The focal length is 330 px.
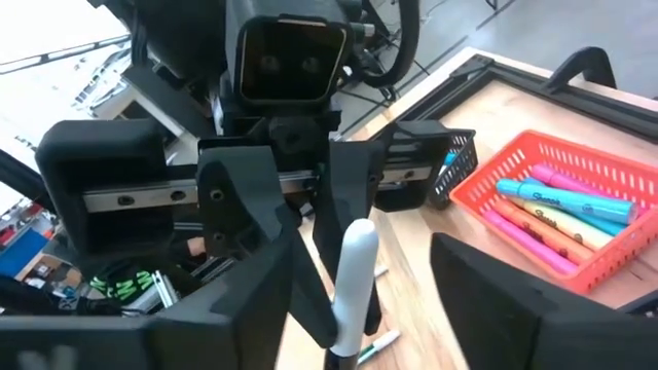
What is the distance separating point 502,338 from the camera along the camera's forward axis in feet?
0.228

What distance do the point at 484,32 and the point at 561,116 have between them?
2.582 meters

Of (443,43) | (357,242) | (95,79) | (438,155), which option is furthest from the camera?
(95,79)

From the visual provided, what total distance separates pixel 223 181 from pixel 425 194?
0.123 m

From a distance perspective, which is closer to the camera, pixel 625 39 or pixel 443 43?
pixel 625 39

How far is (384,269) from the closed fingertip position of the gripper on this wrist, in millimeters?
336

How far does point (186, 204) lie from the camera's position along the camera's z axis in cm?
15.5

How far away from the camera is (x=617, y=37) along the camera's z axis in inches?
64.54

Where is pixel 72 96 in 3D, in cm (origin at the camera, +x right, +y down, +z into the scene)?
(-282.2, -99.3, 361.1)

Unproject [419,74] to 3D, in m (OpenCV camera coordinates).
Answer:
(0.740, -0.923, 2.735)

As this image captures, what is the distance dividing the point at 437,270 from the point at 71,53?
4.774m

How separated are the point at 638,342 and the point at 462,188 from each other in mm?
340

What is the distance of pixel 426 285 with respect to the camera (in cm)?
37.6

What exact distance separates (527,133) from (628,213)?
12.5 centimetres

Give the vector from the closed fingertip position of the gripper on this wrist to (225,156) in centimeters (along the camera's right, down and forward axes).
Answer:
(-5.1, -3.0, 2.1)

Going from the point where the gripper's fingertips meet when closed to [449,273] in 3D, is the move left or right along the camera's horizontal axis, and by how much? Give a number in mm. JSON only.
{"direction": "right", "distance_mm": 22}

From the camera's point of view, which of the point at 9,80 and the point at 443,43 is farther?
the point at 9,80

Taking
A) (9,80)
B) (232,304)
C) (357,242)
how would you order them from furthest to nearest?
(9,80)
(357,242)
(232,304)

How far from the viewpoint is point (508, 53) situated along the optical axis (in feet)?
7.020

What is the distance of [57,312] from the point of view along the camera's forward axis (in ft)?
2.485

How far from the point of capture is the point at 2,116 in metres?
3.217

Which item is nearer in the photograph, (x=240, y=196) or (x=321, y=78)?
(x=240, y=196)

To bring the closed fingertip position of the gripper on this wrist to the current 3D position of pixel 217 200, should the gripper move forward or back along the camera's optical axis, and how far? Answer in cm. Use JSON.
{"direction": "forward", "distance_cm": 2.9}

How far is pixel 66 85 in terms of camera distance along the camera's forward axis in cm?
357.8

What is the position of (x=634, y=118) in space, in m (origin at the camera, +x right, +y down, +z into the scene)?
(0.307, -0.068, 0.332)

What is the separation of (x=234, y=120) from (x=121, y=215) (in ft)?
0.222

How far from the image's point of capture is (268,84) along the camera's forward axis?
0.149 m
